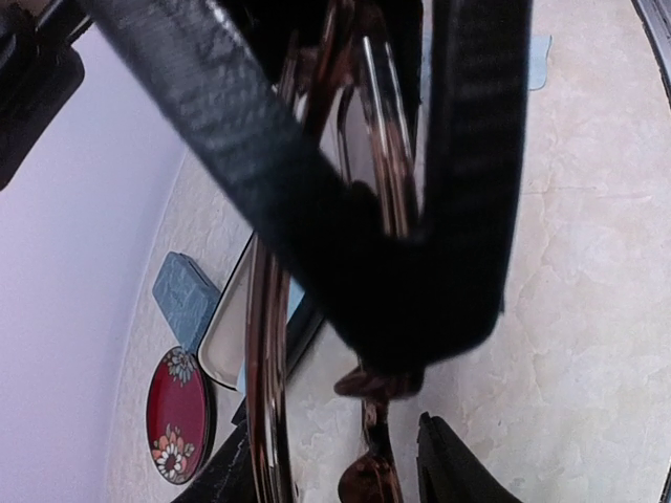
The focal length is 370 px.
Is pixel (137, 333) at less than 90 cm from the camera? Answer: Yes.
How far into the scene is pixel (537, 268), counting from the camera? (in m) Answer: Approximately 0.188 m.
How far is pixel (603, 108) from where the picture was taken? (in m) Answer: Approximately 0.181 m.
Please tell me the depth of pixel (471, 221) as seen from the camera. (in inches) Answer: Approximately 1.4 in.
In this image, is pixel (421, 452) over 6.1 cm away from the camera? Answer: Yes.
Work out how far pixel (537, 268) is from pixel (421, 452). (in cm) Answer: Approximately 14.0 cm.
